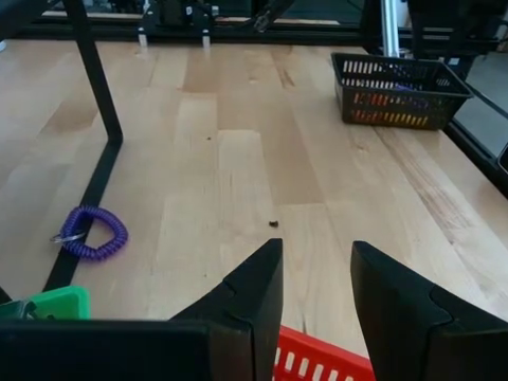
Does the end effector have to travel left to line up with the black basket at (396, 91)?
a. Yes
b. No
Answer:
b
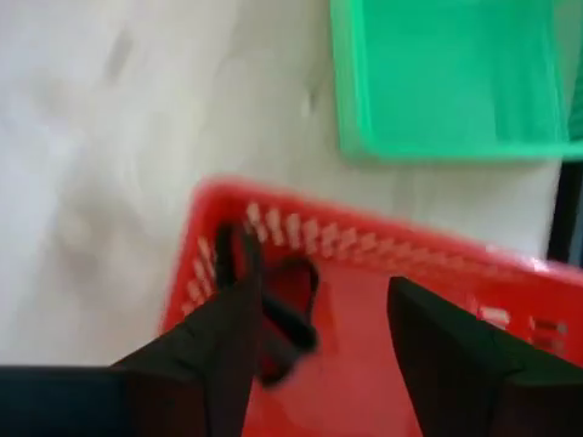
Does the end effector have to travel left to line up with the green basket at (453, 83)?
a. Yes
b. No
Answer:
b
